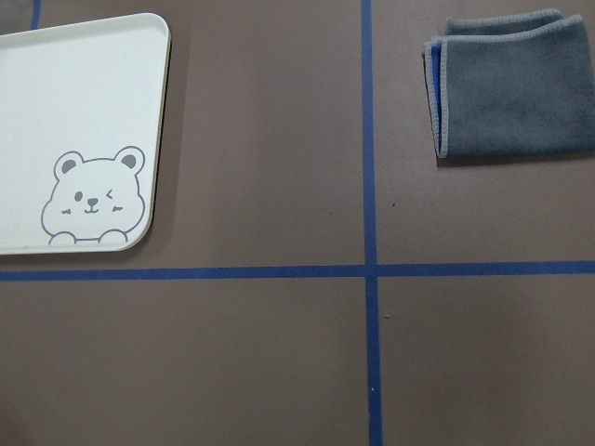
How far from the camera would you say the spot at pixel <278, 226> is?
15.2 in

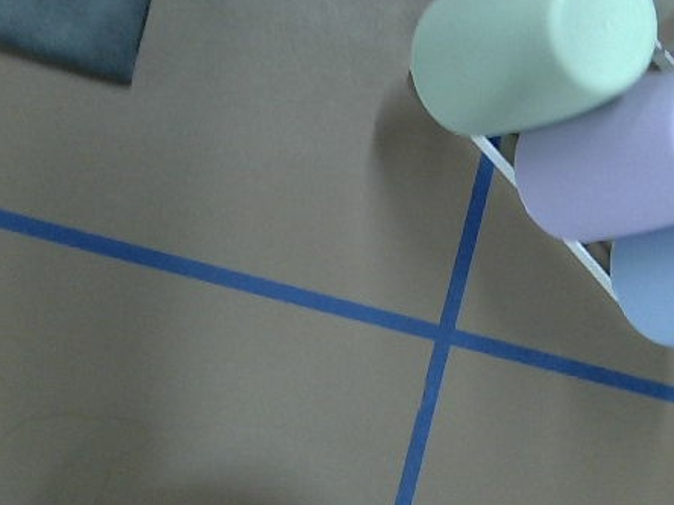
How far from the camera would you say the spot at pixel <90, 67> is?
15.5 in

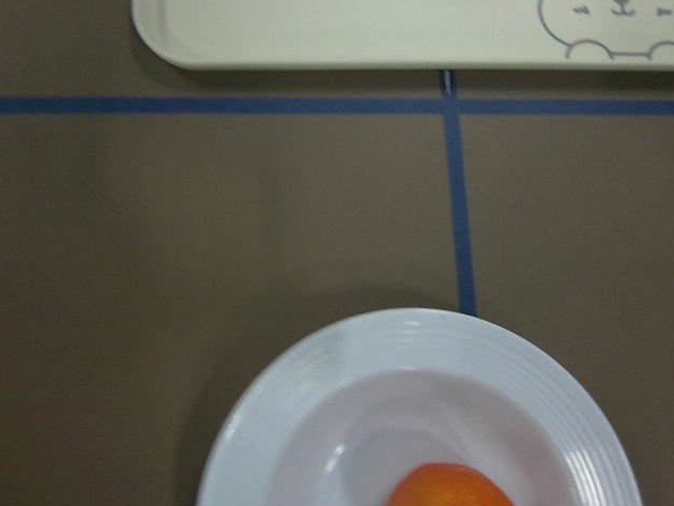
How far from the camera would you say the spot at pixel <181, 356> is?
10.8 in

